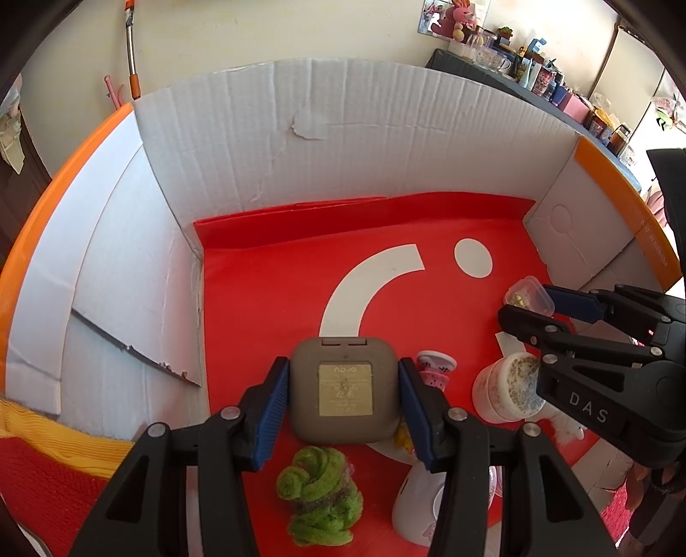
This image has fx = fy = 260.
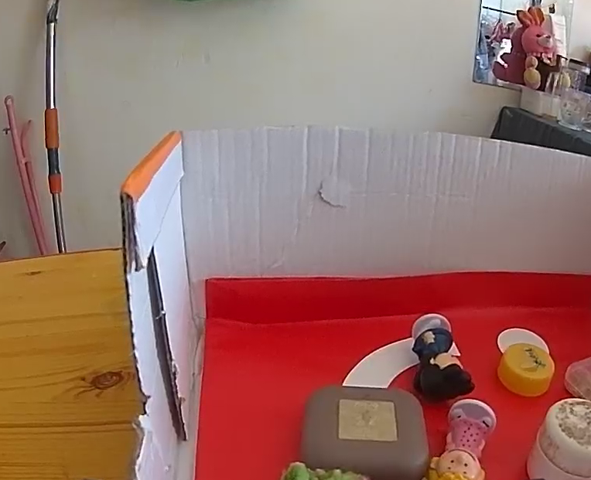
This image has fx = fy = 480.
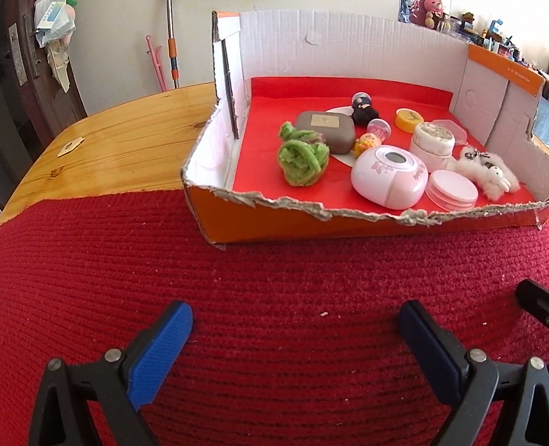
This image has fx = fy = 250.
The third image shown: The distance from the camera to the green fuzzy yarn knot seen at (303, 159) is 5.5 inches.
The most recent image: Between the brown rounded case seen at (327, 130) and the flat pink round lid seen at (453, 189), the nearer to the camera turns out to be the flat pink round lid.
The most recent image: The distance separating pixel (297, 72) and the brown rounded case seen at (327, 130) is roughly 4.8 inches.
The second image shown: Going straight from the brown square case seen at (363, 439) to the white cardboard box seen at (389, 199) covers 5.2 inches.
